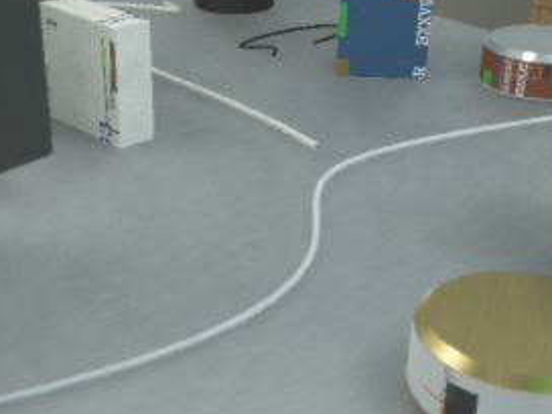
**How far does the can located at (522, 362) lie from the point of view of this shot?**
14.1 inches

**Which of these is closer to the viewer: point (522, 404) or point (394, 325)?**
point (522, 404)

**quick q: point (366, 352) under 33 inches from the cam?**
yes

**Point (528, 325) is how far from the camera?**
15.0 inches

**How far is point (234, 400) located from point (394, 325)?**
3.6 inches

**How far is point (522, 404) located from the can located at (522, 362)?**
0.6 inches

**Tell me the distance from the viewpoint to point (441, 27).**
35.1 inches

